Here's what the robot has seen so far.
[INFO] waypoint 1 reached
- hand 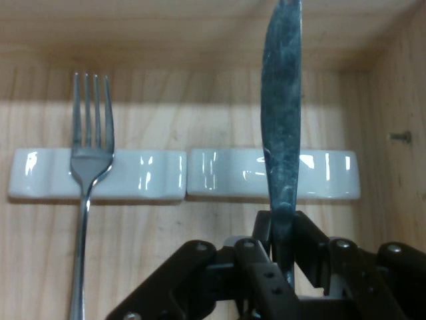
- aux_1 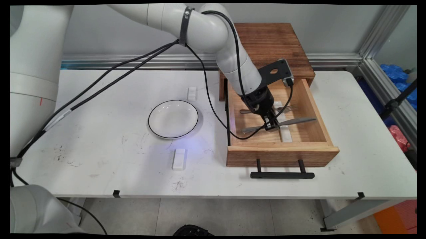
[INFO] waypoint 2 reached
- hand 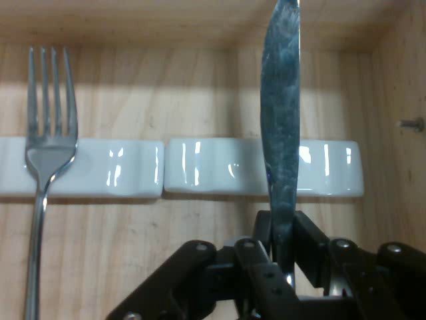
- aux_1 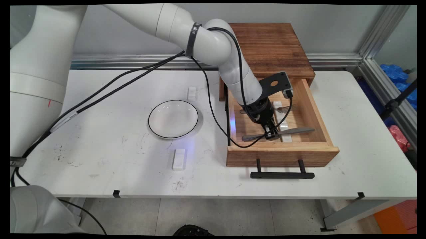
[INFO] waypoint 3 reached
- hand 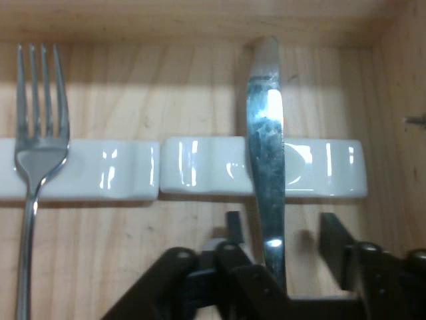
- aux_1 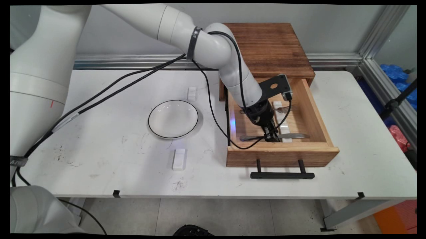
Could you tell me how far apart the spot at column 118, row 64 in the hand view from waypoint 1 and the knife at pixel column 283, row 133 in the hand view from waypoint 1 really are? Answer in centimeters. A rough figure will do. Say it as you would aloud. seventeen centimetres
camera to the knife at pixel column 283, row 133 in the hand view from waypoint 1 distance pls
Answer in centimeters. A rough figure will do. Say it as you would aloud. seventeen centimetres
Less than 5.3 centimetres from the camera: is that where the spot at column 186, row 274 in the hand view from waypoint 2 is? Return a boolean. false
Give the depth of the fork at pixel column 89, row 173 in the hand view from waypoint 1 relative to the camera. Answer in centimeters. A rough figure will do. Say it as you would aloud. twenty-six centimetres
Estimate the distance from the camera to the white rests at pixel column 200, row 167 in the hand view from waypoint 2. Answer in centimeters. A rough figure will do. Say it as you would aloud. twenty-three centimetres
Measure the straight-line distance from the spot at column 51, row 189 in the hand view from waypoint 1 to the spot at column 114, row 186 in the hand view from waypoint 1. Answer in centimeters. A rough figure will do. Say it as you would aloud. four centimetres
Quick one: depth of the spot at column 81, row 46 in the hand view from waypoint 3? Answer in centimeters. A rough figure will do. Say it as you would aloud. twenty-five centimetres
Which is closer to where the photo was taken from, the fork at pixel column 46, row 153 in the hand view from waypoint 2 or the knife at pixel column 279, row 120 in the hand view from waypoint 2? the knife
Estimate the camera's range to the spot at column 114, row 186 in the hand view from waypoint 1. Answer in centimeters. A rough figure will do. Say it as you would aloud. twenty-six centimetres
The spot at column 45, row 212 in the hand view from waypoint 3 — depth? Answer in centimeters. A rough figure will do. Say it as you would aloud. twenty-two centimetres
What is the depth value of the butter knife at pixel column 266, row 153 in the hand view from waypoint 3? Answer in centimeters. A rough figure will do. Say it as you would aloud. twenty-two centimetres
